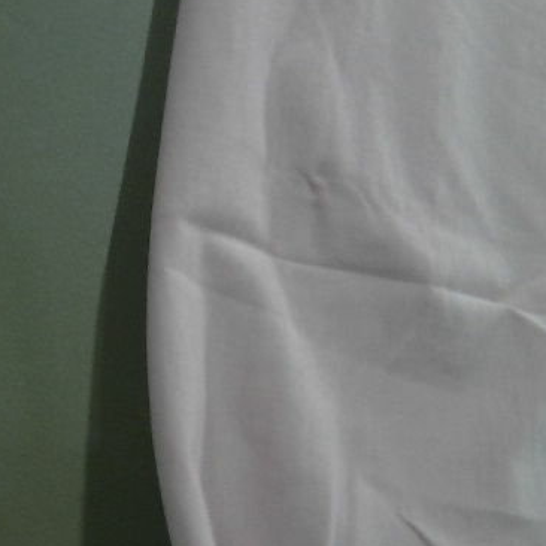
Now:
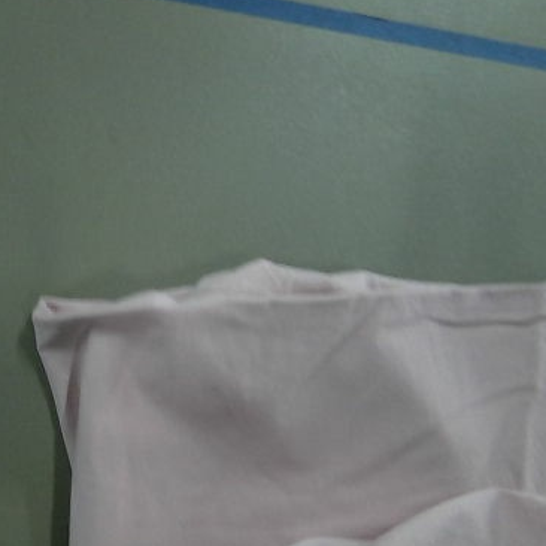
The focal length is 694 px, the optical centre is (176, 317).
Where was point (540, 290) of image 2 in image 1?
out of view
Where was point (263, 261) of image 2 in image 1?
out of view
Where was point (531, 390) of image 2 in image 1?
out of view
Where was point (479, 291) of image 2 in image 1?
out of view
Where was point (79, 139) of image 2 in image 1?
out of view
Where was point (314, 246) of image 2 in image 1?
out of view
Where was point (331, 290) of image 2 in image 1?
out of view
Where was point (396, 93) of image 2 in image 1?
out of view
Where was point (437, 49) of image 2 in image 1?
out of view
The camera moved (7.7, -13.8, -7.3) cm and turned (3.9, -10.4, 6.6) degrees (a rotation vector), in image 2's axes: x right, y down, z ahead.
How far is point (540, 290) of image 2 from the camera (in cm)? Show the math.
Match in image 1: out of view, so can't triangulate
Depth ~ 28.5 cm
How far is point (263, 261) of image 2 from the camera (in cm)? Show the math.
Match in image 1: out of view, so can't triangulate
Depth ~ 27.1 cm
